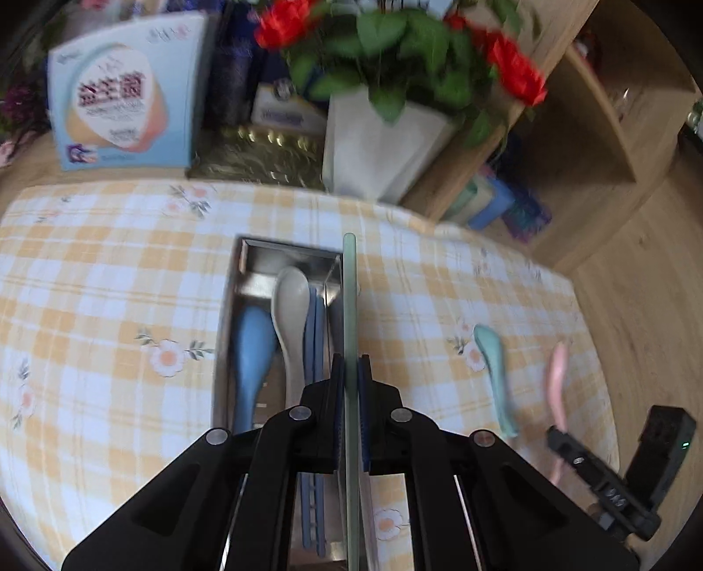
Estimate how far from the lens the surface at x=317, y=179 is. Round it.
Roughly 16 in.
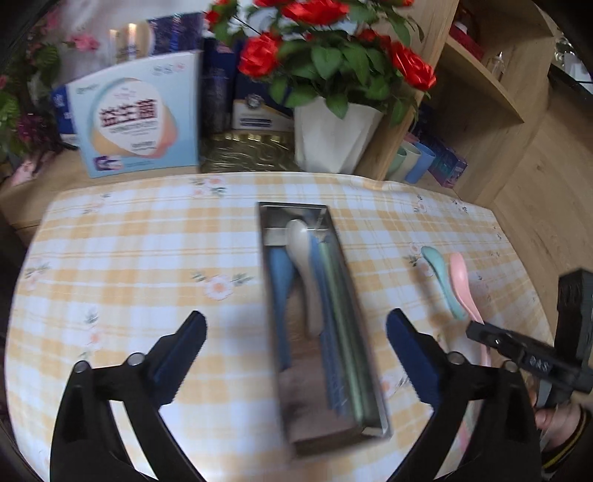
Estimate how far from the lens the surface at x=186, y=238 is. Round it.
Roughly 11 in.
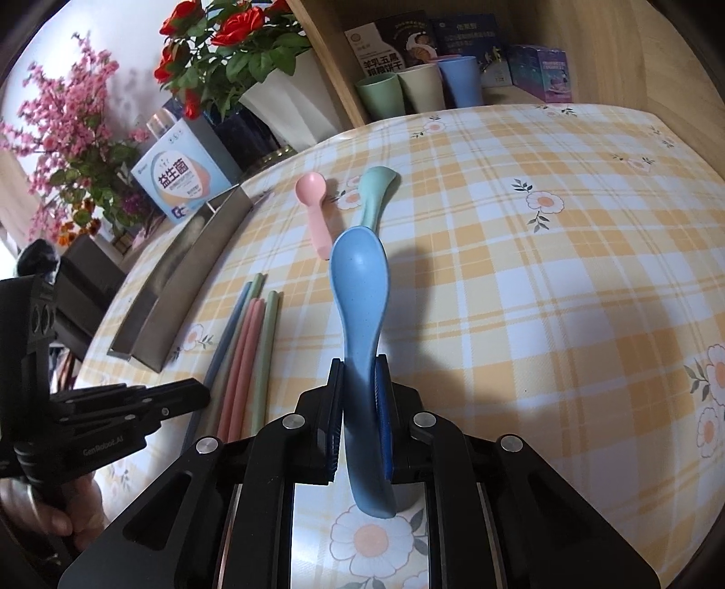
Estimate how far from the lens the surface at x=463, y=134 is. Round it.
Roughly 11 in.
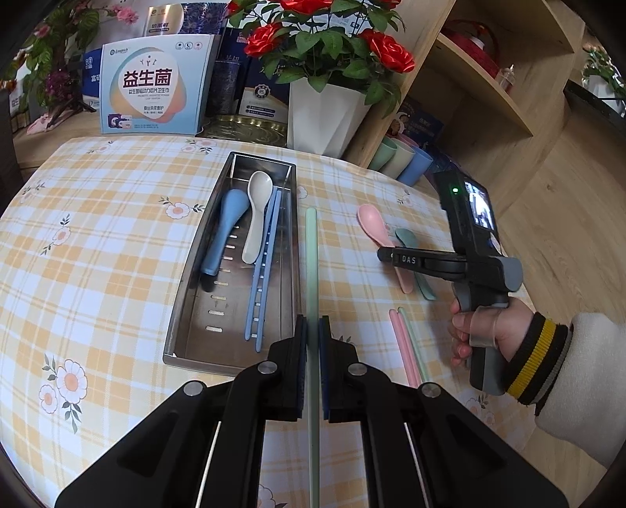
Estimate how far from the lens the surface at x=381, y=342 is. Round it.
Roughly 9 in.
